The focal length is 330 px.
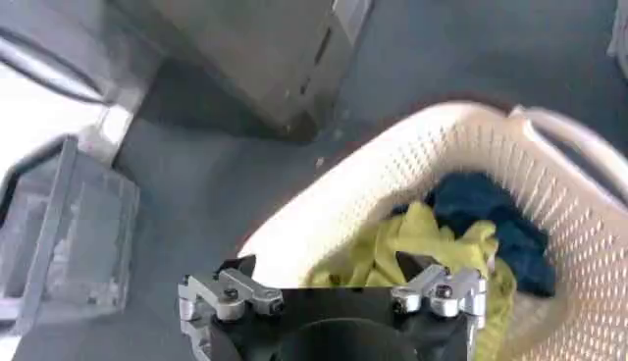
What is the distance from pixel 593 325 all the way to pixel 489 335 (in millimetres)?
112

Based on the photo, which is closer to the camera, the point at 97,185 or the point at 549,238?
the point at 549,238

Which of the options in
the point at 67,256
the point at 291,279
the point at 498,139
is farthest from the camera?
the point at 67,256

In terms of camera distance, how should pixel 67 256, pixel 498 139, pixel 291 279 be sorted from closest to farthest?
pixel 498 139, pixel 291 279, pixel 67 256

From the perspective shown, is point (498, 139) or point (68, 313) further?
point (68, 313)

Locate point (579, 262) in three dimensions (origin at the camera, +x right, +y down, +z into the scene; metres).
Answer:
(0.276, 0.081, 0.335)

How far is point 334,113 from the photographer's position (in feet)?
2.23

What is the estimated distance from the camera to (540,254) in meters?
0.37

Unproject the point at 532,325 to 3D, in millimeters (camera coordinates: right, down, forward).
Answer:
(273, 176, 403)

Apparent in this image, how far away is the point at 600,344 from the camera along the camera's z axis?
1.055 feet

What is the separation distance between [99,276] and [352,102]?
68.7 centimetres

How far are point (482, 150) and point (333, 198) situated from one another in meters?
0.19

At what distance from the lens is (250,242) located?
1.292ft

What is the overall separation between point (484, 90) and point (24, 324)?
89.9cm

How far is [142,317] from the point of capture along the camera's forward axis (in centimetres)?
74.9

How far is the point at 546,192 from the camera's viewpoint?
0.33m

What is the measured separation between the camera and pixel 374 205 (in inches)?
18.72

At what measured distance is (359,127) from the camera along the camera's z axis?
2.103 feet

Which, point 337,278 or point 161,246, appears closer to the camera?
point 337,278

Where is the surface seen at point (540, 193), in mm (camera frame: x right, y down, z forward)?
(235, 9, 335)

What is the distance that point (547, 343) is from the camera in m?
0.39

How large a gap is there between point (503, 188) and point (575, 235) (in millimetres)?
86

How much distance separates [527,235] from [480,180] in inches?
3.25
